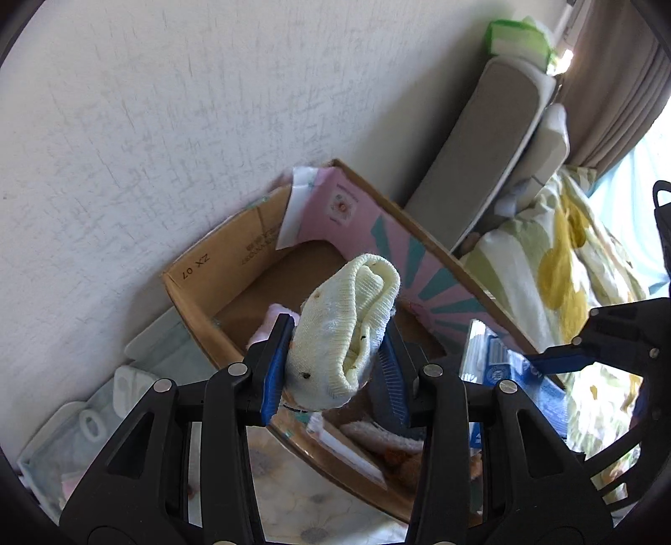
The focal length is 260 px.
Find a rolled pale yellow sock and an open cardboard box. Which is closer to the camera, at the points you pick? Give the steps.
Rolled pale yellow sock: pixel (348, 331), depth ≈ 9.7 cm
Open cardboard box: pixel (197, 294), depth ≈ 20.3 cm
Compare the depths: 9.7 < 20.3
Answer: rolled pale yellow sock
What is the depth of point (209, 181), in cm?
16.1
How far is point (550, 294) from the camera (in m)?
0.379
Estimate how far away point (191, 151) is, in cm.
13.1
